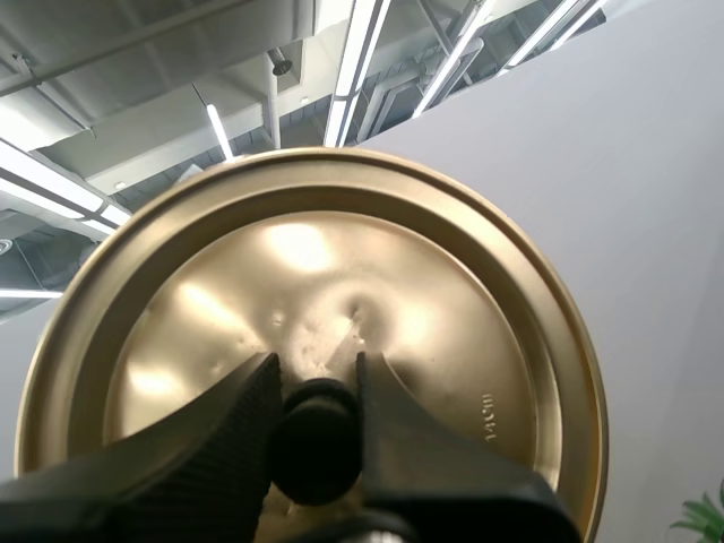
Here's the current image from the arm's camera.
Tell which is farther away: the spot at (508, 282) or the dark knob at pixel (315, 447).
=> spot at (508, 282)
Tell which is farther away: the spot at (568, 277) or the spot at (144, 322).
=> spot at (568, 277)
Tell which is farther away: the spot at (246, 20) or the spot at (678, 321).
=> spot at (246, 20)
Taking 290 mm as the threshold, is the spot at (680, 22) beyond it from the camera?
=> yes
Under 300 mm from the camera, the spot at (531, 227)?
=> no
